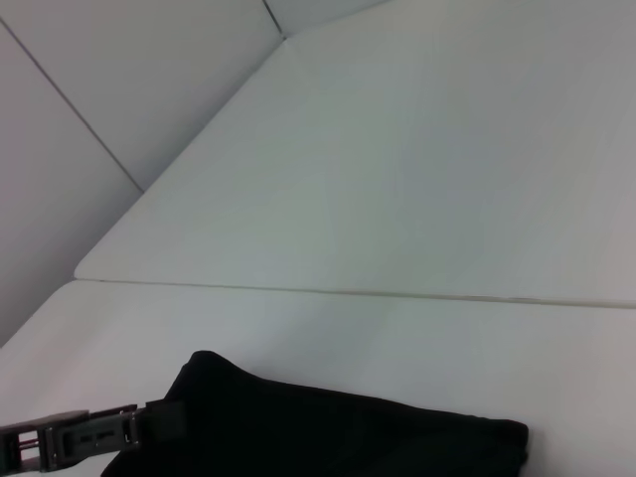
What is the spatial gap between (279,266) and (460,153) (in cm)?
19.2

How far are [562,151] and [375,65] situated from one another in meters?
0.378

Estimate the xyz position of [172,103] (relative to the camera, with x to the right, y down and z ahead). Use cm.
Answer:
(-22.9, -20.7, 91.7)

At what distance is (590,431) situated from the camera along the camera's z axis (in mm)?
298

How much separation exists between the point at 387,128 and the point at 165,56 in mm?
426

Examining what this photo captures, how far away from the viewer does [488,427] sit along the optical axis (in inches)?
12.58

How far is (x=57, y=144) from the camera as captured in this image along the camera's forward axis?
797mm

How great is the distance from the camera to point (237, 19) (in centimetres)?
98.9

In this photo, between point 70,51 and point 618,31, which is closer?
point 618,31

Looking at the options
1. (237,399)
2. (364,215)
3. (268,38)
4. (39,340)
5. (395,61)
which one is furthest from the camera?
(268,38)

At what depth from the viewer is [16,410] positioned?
57.5 centimetres

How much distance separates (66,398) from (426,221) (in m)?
0.359

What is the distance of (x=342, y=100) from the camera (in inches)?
29.86

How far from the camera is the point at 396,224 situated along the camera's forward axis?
0.507 metres

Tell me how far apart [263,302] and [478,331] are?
0.200 metres

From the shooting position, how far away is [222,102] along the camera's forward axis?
0.986 meters

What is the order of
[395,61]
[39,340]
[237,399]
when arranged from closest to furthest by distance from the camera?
1. [237,399]
2. [39,340]
3. [395,61]

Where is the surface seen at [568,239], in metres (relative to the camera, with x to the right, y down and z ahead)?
(0.162, 0.000, 0.401)

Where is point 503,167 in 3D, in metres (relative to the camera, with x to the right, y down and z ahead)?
(0.147, -0.060, 0.495)

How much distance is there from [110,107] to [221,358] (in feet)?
1.734

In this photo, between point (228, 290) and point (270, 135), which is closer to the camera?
point (228, 290)

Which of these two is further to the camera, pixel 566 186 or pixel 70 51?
pixel 70 51

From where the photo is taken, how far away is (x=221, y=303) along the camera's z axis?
0.544 meters
